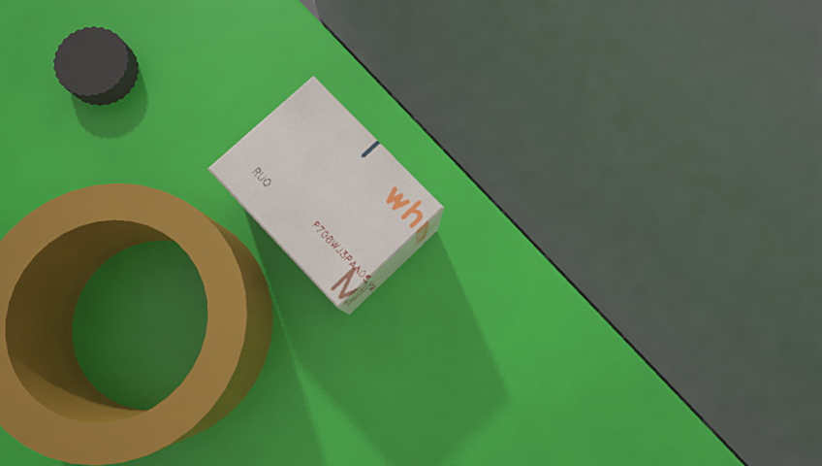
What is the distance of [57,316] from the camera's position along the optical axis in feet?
0.889

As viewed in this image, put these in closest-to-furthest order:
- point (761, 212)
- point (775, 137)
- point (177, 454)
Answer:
point (177, 454), point (775, 137), point (761, 212)

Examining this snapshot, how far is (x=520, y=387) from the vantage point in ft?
0.919

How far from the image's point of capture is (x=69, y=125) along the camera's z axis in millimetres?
300

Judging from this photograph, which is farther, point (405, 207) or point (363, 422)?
point (363, 422)

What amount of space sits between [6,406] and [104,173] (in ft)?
0.370

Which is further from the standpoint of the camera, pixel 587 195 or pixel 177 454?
pixel 587 195

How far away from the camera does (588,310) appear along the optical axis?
0.940ft

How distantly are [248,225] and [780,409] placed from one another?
86.9 centimetres

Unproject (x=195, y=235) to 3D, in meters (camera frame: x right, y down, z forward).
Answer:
(-0.083, 0.001, 0.242)

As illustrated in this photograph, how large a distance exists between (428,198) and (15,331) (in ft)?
0.549

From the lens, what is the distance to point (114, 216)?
243mm

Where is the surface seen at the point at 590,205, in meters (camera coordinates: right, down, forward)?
(0.257, -0.040, 0.895)

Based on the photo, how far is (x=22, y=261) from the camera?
9.45 inches

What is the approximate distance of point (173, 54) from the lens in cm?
30.7

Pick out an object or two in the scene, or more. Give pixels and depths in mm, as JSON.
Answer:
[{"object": "box", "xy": [330, 195], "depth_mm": 243}]

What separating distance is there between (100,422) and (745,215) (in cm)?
58.8

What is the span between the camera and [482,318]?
0.285 meters
